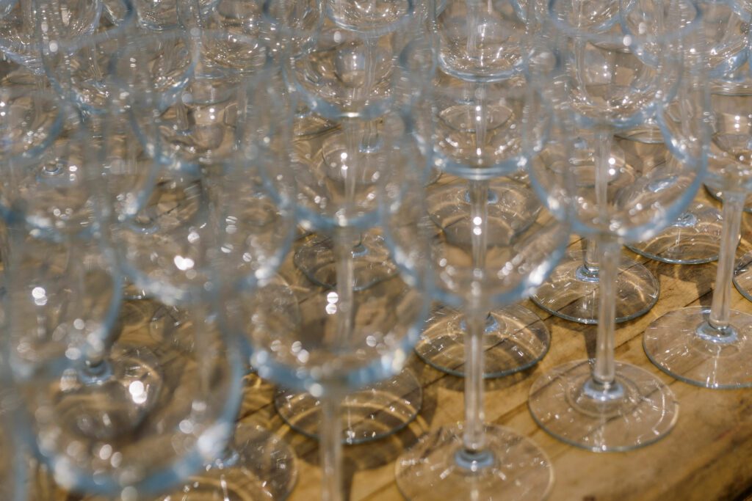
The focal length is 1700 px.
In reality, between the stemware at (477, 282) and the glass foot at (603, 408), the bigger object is the stemware.
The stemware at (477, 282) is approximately 6.7 cm in width.
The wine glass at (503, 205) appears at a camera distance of 79.5 cm.
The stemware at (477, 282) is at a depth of 74.4 cm.
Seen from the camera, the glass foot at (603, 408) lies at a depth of 83.6 cm.
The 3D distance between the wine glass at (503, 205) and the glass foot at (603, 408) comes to 11.9 cm.
